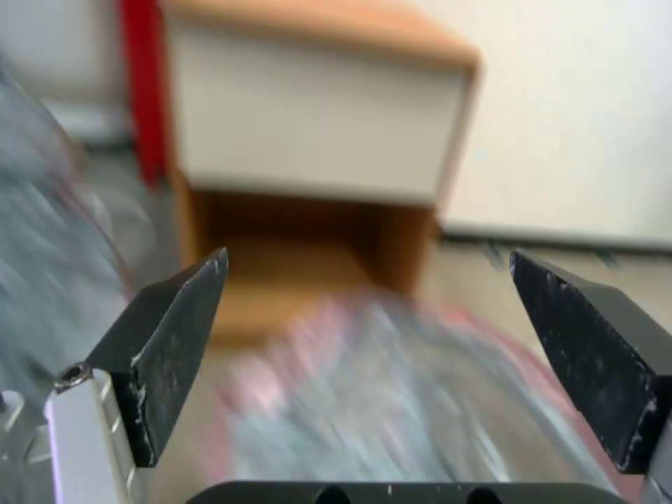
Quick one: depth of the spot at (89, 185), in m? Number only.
0.879
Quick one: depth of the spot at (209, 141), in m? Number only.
0.429
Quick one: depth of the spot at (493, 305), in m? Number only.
0.878
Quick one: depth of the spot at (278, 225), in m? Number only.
0.791
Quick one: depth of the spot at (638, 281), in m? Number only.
1.066
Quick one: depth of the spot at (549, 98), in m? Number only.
0.834
